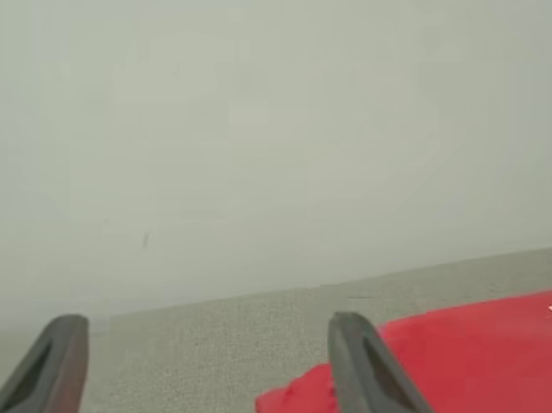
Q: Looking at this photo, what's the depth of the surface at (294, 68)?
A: About 57.2 cm.
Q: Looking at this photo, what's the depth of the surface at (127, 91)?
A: About 56.6 cm.
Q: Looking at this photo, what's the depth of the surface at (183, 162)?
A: About 59.6 cm.
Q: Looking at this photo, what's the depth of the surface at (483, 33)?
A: About 57.5 cm.
